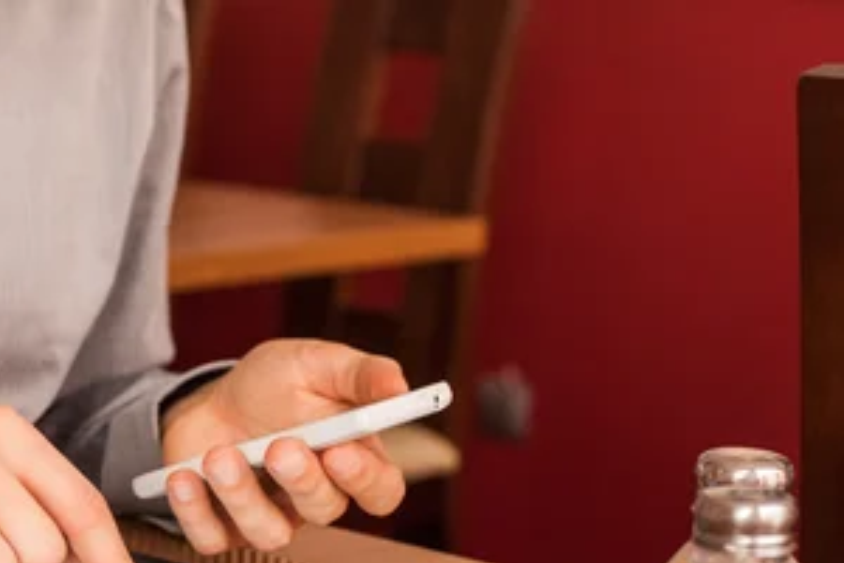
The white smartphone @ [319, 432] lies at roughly 1.28 meters from the camera.
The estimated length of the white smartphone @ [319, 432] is 0.12 meters.
